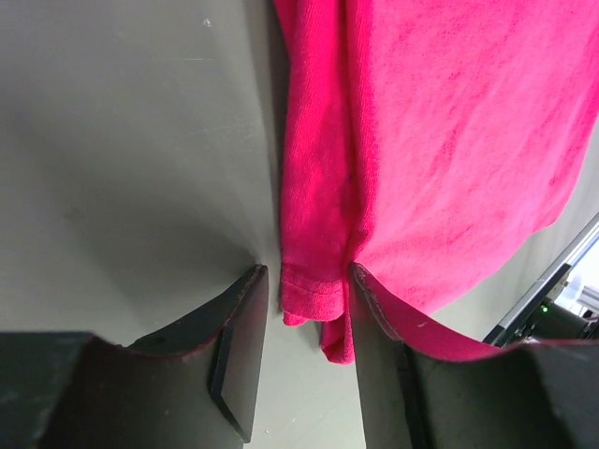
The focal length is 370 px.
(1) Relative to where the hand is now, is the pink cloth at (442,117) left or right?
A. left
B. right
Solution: B. right
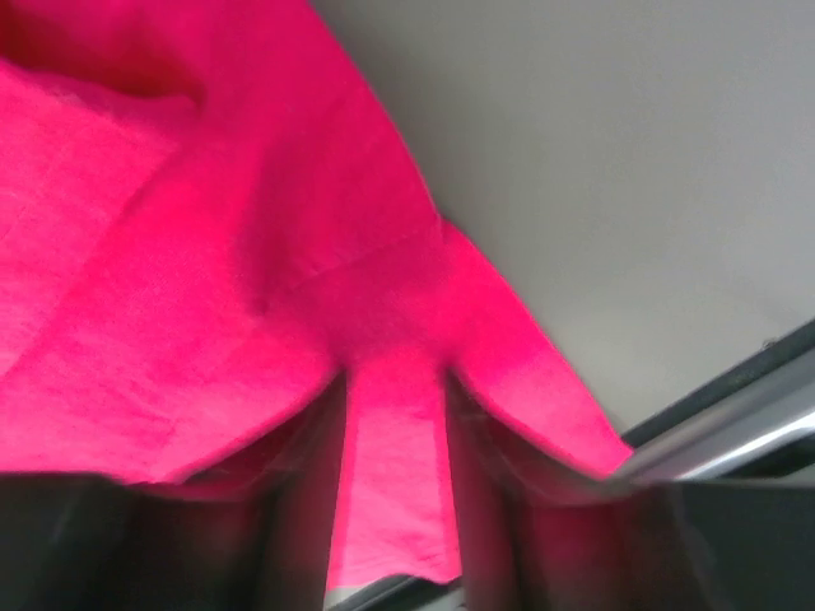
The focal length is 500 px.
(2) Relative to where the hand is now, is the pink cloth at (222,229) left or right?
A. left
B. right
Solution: A. left
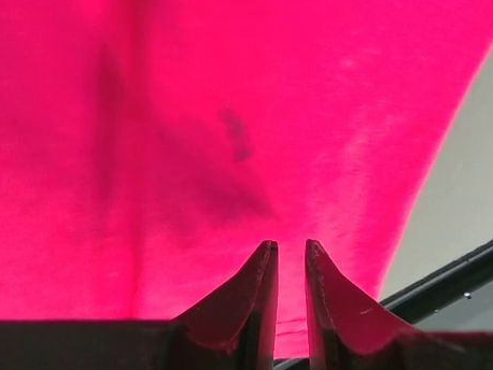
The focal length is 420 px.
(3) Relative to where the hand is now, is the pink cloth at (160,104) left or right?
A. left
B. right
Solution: A. left
